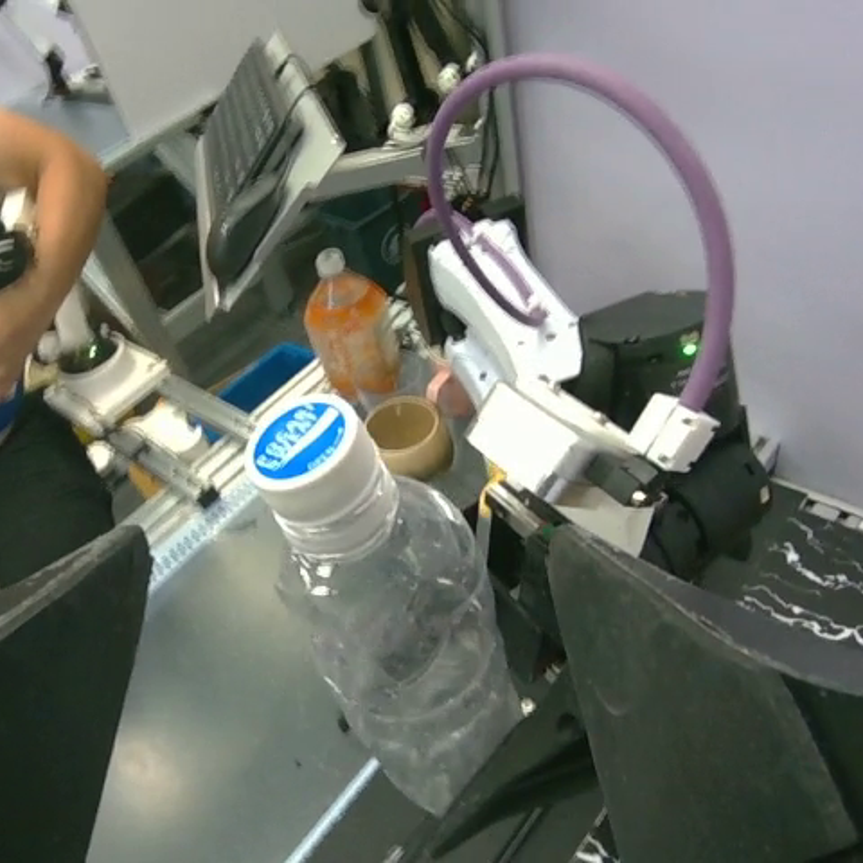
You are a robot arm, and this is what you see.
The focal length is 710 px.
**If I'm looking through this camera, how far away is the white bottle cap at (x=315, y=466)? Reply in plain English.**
I'd estimate 157 millimeters.

